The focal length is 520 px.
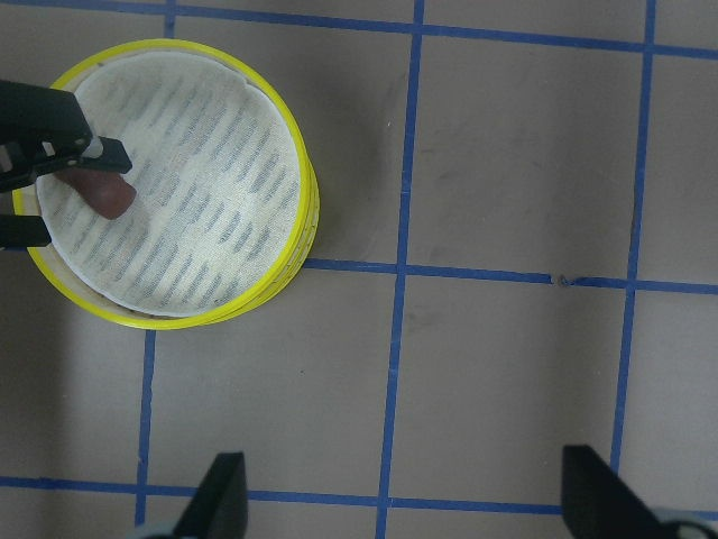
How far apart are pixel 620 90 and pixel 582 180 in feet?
0.323

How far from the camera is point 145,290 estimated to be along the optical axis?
1.384 ft

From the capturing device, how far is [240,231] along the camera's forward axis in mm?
425

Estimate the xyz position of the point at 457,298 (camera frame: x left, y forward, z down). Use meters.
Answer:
(-0.093, 0.525, 0.032)

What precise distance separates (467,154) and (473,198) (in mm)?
44

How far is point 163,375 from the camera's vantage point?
517 mm

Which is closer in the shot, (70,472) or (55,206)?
(55,206)

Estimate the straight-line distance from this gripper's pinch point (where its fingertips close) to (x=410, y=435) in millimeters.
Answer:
387

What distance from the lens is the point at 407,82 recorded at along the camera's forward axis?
0.514m

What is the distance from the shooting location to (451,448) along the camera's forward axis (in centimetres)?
53.0

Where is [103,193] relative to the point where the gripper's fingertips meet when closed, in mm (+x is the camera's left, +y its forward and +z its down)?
(206, 227, -114)

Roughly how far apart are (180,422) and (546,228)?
418mm

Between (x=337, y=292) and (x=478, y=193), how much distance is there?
17.3 centimetres

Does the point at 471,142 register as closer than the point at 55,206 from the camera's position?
No

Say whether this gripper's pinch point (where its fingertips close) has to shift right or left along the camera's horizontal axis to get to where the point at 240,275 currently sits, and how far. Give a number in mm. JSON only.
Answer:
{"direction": "left", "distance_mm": 113}

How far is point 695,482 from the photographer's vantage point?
0.541 meters

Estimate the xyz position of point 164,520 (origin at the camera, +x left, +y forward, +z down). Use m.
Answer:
(0.203, 0.522, 0.257)

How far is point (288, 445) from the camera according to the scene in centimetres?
52.4

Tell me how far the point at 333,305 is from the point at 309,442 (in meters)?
0.141

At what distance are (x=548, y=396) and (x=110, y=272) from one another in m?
0.429

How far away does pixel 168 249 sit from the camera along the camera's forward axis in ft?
1.388

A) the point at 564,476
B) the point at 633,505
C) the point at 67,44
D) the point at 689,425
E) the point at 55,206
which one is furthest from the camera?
the point at 689,425

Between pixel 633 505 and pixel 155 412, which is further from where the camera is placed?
pixel 155 412

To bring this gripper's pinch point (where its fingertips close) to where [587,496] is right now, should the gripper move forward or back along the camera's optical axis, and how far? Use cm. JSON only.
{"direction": "back", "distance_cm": 3.1}

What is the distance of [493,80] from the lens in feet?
1.698

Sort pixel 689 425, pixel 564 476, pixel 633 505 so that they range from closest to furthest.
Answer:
pixel 633 505 → pixel 564 476 → pixel 689 425

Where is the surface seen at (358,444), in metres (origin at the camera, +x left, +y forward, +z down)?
(0.007, 0.526, 0.181)
